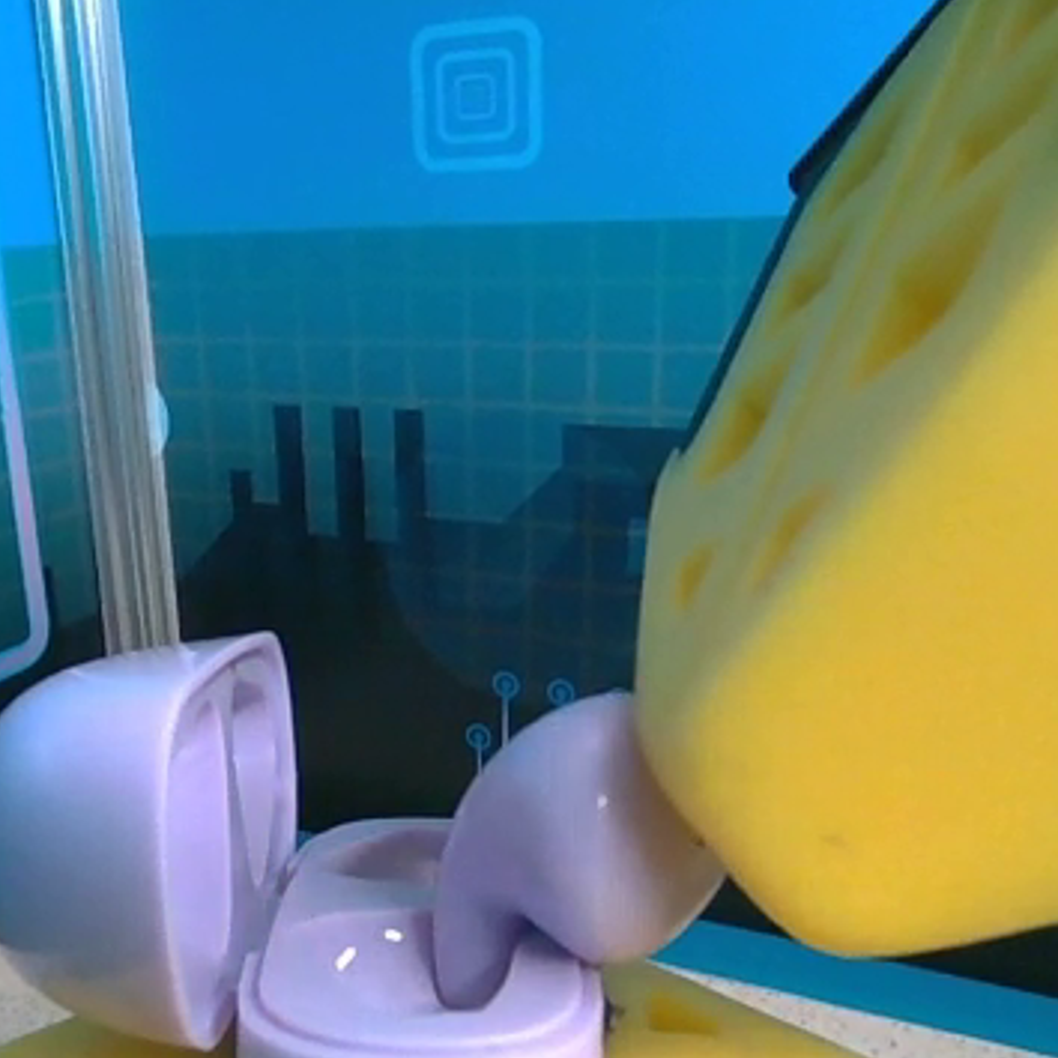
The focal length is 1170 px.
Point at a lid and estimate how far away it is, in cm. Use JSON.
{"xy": [130, 820], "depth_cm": 5.6}
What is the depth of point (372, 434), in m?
0.722
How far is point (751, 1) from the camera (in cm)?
56.0
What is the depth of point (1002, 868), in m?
0.052
